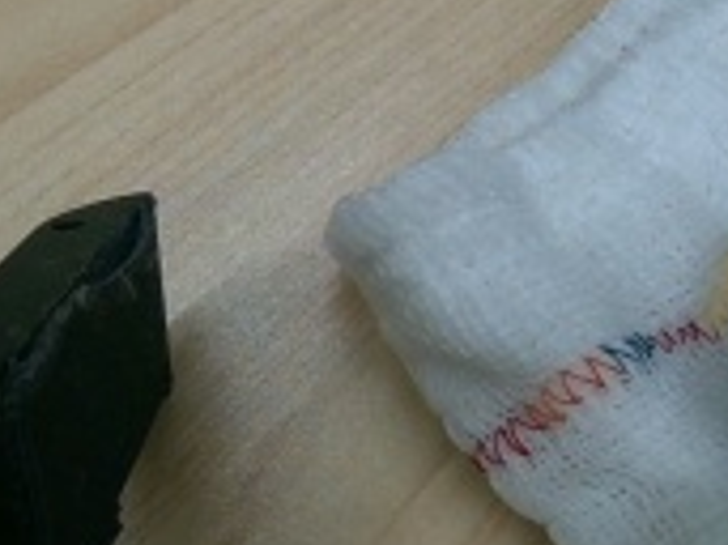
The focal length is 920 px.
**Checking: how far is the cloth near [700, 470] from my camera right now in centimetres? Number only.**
7.7

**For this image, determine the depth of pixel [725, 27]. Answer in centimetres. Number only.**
10.0

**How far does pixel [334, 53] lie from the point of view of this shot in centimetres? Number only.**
12.2

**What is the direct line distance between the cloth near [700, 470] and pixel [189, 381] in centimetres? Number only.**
5.5

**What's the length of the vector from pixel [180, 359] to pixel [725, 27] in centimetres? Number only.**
7.1

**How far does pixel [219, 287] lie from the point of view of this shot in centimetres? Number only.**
10.8

